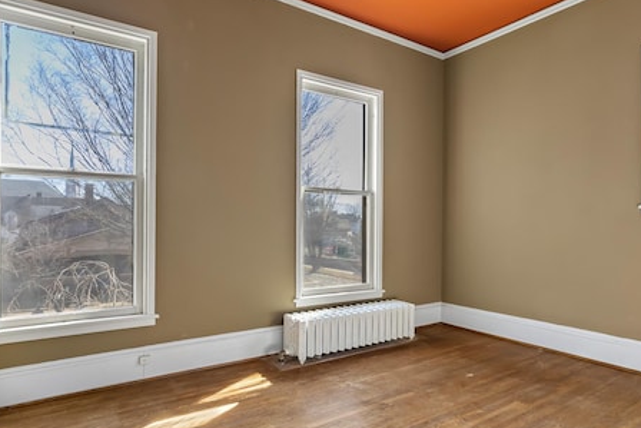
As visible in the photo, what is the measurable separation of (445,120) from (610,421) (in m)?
3.50

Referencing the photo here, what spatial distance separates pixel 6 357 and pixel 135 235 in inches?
41.9

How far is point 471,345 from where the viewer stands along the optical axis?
400cm

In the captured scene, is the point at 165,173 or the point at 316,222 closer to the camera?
the point at 165,173

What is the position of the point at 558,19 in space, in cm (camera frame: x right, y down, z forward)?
(223, -181, 390)

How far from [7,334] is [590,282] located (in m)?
4.42

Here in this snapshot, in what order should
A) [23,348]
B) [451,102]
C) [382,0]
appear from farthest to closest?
[451,102] > [382,0] > [23,348]

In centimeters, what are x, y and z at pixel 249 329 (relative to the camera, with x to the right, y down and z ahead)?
(-60, 99, 359)

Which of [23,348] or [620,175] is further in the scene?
[620,175]

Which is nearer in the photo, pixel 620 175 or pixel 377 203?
pixel 620 175

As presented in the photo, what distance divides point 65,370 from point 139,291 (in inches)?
26.5

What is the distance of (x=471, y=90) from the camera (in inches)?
186

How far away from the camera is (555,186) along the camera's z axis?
3891 millimetres

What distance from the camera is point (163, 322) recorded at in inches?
127

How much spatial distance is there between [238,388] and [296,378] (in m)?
0.45

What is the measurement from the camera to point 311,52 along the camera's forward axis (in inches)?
158

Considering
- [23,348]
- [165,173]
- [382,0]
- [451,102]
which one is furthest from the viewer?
[451,102]

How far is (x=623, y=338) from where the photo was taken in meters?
3.35

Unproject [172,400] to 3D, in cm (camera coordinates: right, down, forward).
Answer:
(-98, 124, 281)

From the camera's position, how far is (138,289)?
3178mm

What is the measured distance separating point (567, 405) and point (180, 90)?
356cm

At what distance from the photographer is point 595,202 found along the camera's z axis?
11.8 ft

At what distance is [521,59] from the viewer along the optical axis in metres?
4.21
